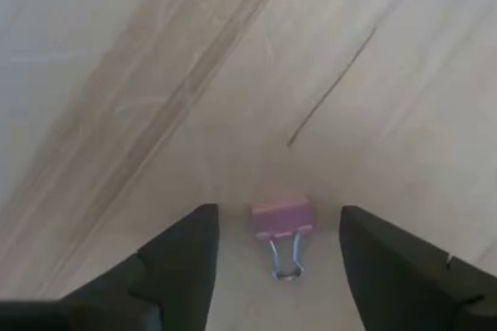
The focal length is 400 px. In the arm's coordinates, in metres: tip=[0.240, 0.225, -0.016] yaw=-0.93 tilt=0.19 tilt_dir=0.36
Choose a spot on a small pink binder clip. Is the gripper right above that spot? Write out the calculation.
Small pink binder clip: at (281, 223)
Spot straight below the gripper: (282, 233)
Error right in the picture ≈ -0.001 m
Error up in the picture ≈ 0.006 m
Picture right, in the arm's axes = (cos(yaw), sin(yaw)) = (cos(-0.93), sin(-0.93)) = (0.598, -0.802)
Picture up, in the arm's axes = (-sin(yaw), cos(yaw)) = (0.802, 0.598)
Move = error right * picture right + error up * picture up = -0.001 * (0.598, -0.802) + 0.006 * (0.802, 0.598) = (0.004, 0.004) m
Target = tip + move = (0.240, 0.225) + (0.004, 0.004) = (0.244, 0.229) m
Length of the move = sqrt(0.004^2 + 0.004^2) = 0.006 m
Lined up (within 0.02 m)? 0.006 < 0.02, so yes
